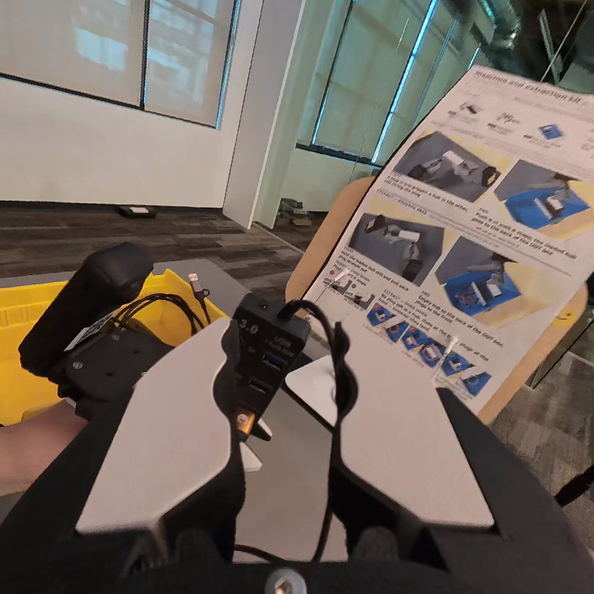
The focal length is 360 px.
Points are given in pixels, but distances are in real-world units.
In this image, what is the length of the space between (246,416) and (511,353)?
0.34m

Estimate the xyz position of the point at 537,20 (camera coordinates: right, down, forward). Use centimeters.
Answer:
(301.1, -337.9, 505.3)

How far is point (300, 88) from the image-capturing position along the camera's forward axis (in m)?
3.48

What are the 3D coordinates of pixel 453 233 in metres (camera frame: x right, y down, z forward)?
(0.198, -0.075, 0.473)

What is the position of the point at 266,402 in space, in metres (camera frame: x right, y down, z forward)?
(-0.020, 0.070, 0.224)

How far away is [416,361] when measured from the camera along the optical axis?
1.506 ft

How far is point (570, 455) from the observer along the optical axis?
6.310 feet

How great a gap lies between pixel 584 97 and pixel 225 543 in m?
0.68

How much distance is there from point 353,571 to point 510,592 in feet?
0.08

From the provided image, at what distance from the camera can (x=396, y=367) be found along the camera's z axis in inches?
3.91

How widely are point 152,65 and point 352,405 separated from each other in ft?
11.18

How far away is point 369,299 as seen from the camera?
509 millimetres

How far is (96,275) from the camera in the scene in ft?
0.66

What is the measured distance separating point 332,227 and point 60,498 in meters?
0.53

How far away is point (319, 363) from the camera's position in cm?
68.3

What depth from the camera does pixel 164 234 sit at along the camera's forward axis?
2.92 meters

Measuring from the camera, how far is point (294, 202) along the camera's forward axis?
4.47 metres
